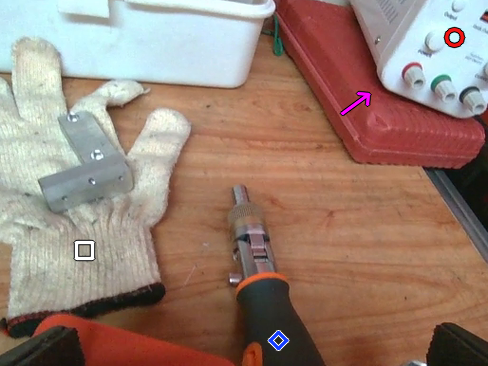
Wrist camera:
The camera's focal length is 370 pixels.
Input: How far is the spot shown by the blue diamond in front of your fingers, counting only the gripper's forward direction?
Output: roughly 37 mm
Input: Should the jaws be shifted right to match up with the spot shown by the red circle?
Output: yes
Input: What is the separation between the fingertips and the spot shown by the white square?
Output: roughly 119 mm
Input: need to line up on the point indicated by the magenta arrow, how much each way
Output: 84 mm right, 29 mm up
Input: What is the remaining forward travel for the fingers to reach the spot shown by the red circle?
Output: roughly 204 mm
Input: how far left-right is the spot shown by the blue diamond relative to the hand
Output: 9 mm right
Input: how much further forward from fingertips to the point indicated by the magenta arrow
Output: roughly 220 mm
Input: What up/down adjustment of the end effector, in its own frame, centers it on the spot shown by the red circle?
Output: 69 mm up
